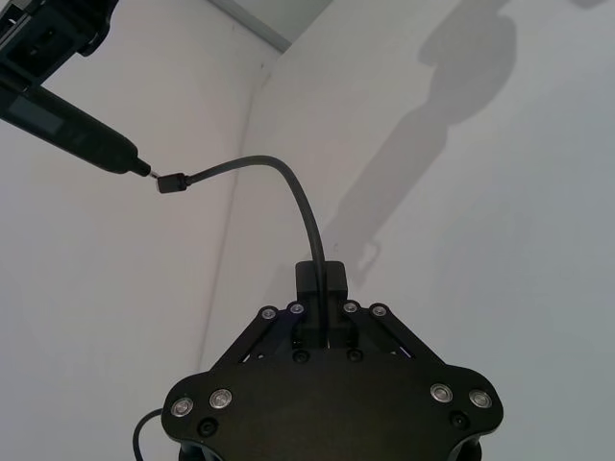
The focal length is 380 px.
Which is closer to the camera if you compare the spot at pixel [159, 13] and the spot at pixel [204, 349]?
the spot at pixel [204, 349]
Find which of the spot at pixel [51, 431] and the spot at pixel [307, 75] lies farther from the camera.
the spot at pixel [307, 75]
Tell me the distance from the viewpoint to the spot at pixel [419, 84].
16.2 inches
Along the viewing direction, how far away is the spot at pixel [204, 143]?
28.7 inches
